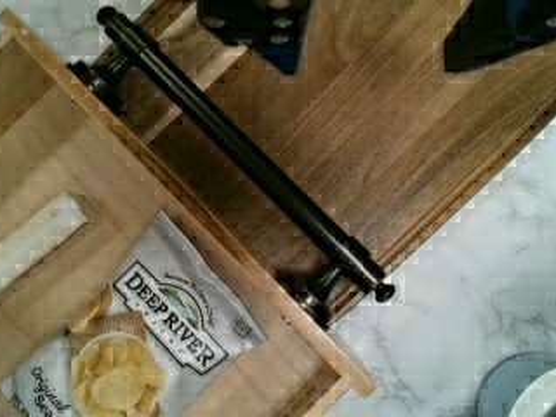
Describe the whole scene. A light wooden drawer with a dark metal handle is pulled open, and inside are a grey Deep River chip bag and a whitish block. Beside it is a darker brown wooden surface, with two dark gripper fingers above it. A white and grey marble-patterned surface surrounds them, and part of a round dish shows in the bottom right corner.
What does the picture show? An open wooden drawer with a dark bar handle holds a bag of chips and a whitish block, with a marble-patterned surface around it.
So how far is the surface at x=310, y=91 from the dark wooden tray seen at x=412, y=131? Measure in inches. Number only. 3.7
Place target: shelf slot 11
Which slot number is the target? Slot 11.
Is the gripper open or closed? The gripper is open.
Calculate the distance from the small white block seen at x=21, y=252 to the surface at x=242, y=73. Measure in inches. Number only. 9.2
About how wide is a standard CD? A standard CD is about 12 centimetres across.
